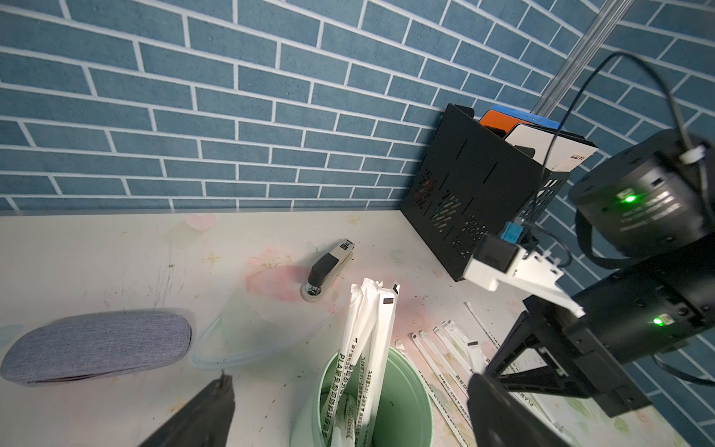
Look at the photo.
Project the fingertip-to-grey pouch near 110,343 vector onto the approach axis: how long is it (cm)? about 14.3 centimeters
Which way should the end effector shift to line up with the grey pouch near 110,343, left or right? left
